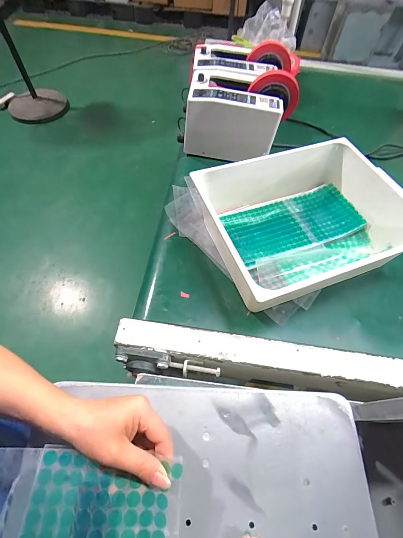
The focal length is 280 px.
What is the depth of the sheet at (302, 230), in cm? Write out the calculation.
Opposite edges: (232, 243), (350, 203)
True size ~ 26.8 cm
Size in pixels = sqrt((350 - 232)**2 + (243 - 203)**2) = 125 px
Distance from the camera = focal length * true size / size in pixels = 280 * 26.8 / 125 = 60.0 cm
